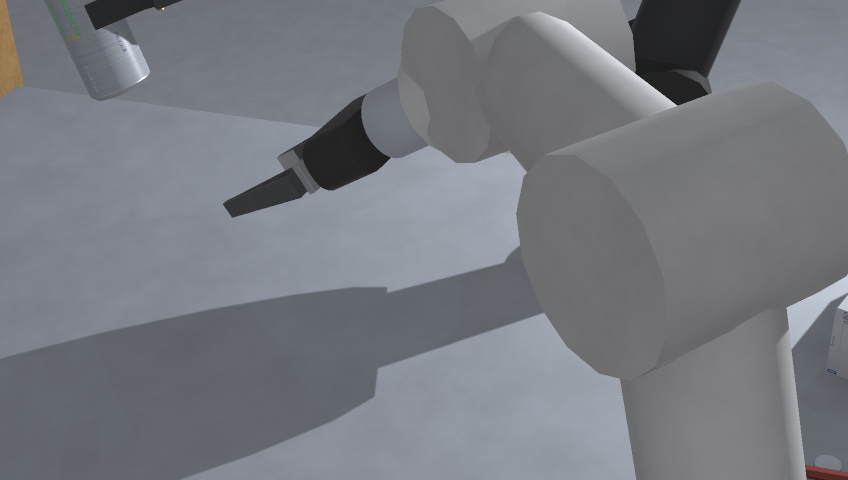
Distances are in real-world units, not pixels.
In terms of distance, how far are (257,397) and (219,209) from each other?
0.281 m

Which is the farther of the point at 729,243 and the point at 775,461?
the point at 775,461

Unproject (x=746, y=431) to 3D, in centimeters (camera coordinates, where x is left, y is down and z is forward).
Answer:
(-14.1, 8.4, 60.1)

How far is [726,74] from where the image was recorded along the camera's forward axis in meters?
3.277

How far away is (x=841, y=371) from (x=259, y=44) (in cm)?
261.7

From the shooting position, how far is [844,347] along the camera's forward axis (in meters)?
1.043

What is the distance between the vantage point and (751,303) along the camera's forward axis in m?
0.578

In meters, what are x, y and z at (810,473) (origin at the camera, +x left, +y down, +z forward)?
(-0.271, 0.164, 0.963)

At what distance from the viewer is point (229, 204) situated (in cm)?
102.2

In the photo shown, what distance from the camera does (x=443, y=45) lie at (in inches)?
33.32

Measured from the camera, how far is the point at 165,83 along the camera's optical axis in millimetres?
3328

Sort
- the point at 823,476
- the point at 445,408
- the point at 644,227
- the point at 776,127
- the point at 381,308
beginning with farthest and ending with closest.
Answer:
the point at 381,308 → the point at 445,408 → the point at 823,476 → the point at 776,127 → the point at 644,227

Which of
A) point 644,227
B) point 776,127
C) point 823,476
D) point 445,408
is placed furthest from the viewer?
point 445,408

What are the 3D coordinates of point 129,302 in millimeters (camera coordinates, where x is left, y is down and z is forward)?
(251, 53, 1169)

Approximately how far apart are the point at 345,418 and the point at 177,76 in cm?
244.3

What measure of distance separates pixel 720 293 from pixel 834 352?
0.531 meters

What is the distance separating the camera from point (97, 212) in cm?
129.1

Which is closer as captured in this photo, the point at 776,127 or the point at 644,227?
the point at 644,227

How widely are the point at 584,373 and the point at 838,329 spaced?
0.639 feet

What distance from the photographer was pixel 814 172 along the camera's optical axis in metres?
0.581

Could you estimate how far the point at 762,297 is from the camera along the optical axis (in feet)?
1.904

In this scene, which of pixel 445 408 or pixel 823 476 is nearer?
pixel 823 476

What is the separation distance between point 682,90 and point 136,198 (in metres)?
0.540
